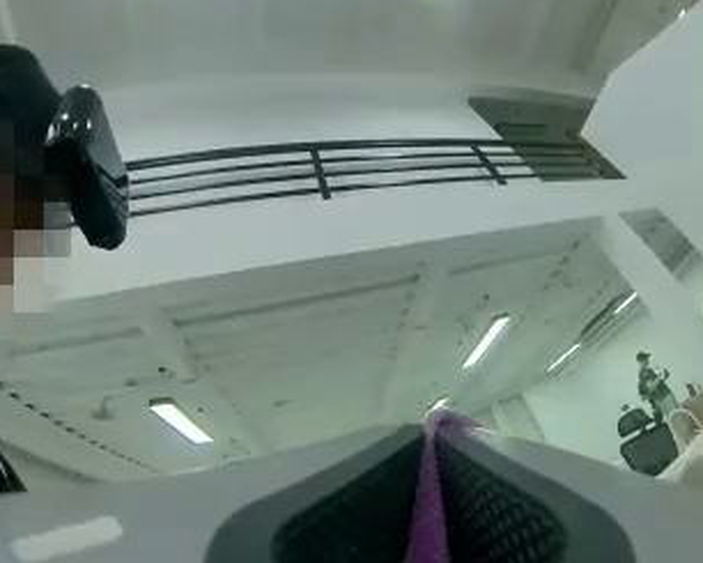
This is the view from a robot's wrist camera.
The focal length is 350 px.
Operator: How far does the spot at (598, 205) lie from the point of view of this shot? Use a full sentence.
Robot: In this image, the depth of the spot at (598, 205) is roughly 2482 millimeters.
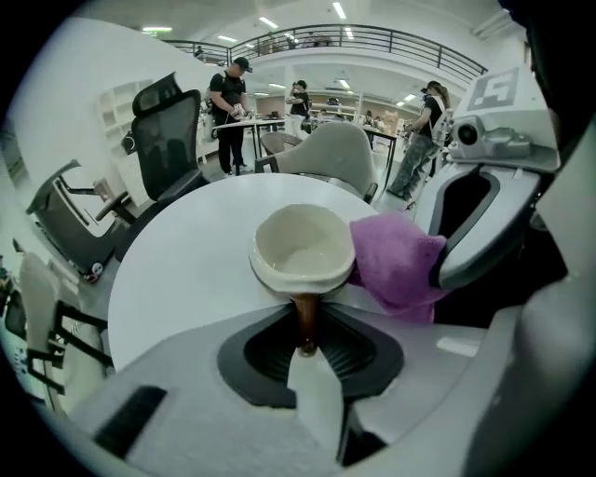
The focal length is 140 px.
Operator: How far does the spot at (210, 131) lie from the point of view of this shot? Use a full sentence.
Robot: In this image, the depth of the spot at (210, 131) is roughly 1524 millimeters.
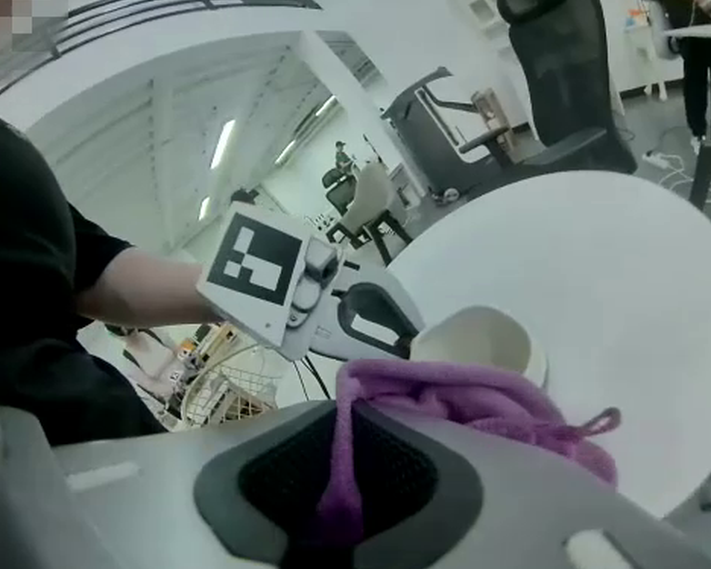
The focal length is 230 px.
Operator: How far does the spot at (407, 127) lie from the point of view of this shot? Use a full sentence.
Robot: In this image, the depth of the spot at (407, 127) is roughly 1796 millimeters.
